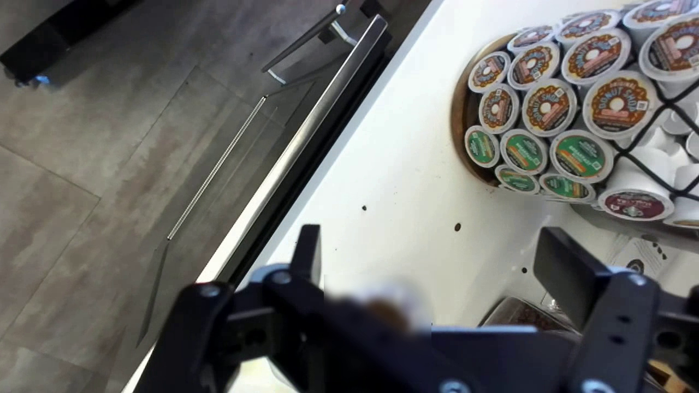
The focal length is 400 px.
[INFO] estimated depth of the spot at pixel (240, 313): 4.3 inches
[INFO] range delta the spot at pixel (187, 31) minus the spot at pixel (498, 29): 25.0 inches
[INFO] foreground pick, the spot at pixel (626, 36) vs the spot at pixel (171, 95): The spot at pixel (626, 36)
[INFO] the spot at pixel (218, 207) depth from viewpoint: 41.3 inches
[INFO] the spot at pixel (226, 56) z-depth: 46.0 inches
